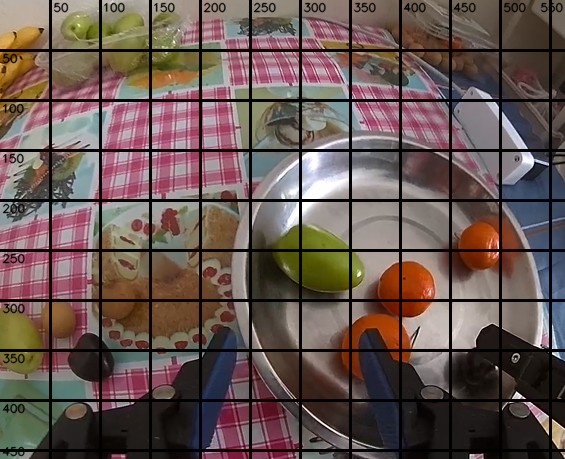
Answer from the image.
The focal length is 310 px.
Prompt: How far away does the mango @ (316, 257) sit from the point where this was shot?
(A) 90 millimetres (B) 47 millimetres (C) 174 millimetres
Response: (C)

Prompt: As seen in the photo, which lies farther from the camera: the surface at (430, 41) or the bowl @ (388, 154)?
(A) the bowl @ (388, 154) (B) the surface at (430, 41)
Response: (B)

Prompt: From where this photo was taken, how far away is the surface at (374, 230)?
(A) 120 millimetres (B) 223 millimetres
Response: (B)

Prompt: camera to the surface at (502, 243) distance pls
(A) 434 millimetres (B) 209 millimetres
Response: (B)

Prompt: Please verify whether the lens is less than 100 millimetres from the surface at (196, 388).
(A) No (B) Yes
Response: (B)

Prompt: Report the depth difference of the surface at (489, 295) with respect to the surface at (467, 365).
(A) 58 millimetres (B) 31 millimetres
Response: (B)

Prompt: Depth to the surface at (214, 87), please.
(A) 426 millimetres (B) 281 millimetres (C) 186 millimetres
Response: (B)

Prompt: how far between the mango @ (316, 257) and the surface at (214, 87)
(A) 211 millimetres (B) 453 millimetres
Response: (A)

